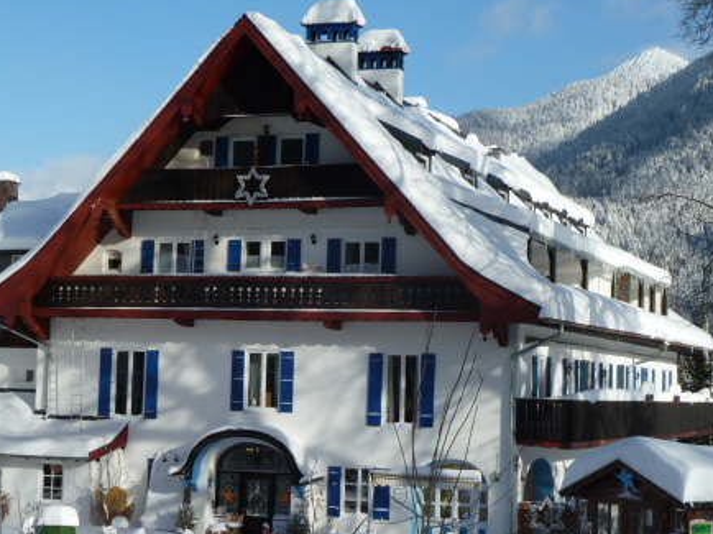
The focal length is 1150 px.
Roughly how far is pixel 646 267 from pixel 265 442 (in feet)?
57.3

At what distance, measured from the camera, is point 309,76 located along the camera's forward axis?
1103 inches

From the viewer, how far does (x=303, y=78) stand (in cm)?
2801

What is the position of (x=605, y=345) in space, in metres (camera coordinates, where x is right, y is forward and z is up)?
(8.10, 37.41, -2.57)

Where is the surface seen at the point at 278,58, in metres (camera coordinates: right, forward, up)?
(-1.91, 28.26, 5.09)

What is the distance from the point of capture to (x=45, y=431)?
3022 cm

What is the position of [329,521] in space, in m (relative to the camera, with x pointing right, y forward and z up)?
(-0.68, 28.50, -6.35)

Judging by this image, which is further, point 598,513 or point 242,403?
point 242,403

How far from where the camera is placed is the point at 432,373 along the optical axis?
27879 mm

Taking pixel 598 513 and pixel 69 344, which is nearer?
pixel 598 513

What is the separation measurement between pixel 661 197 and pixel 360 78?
74.6 ft

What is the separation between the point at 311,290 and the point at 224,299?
7.65 ft

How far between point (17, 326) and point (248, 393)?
24.8ft

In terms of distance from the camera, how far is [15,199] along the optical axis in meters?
40.3

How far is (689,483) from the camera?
61.1 feet

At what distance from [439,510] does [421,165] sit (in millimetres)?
9367

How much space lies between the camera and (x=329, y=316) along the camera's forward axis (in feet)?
91.8

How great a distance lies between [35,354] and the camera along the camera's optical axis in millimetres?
34987

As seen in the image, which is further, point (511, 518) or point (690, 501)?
point (511, 518)

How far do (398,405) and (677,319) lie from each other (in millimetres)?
19938

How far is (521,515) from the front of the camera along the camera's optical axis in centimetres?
2716
